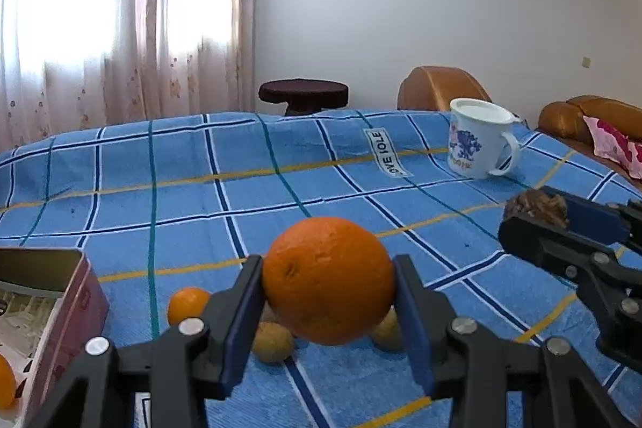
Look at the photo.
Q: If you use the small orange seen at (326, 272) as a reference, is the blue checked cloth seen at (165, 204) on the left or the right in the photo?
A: left
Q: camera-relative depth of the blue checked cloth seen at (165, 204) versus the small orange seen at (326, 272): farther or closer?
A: farther
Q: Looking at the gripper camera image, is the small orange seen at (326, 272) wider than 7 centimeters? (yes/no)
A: No
